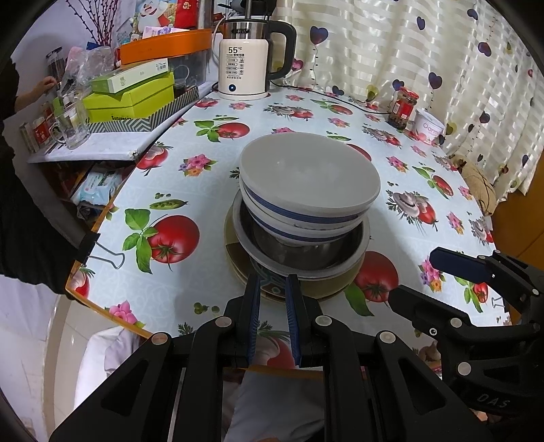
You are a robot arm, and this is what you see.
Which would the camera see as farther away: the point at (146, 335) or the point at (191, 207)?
point at (191, 207)
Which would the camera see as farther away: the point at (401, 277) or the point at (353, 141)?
point at (353, 141)
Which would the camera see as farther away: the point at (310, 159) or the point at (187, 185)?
point at (187, 185)
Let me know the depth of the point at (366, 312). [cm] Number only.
19.5
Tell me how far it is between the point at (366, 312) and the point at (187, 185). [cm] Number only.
28.1
